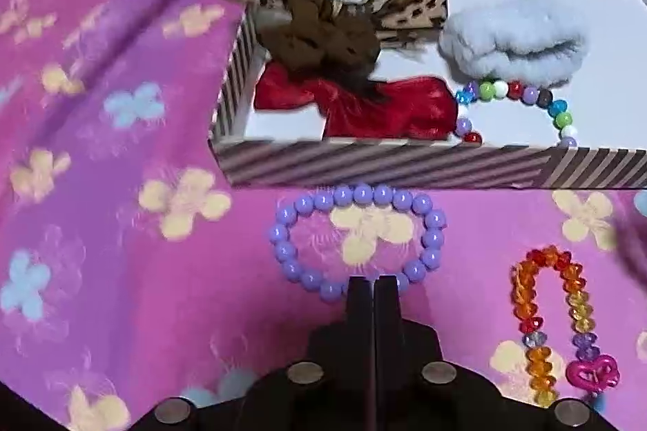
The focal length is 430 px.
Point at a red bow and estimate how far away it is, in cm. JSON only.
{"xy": [414, 107], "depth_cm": 20.1}
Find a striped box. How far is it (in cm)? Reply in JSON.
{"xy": [333, 160], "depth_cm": 17.7}
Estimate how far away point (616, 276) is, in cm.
17.6
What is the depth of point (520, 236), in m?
0.19
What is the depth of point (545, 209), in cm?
19.6
